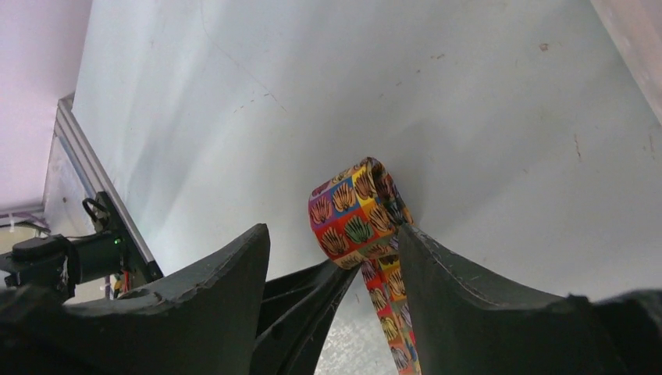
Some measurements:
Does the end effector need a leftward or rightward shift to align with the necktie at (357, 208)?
Right
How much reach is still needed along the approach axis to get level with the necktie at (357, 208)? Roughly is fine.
4 centimeters
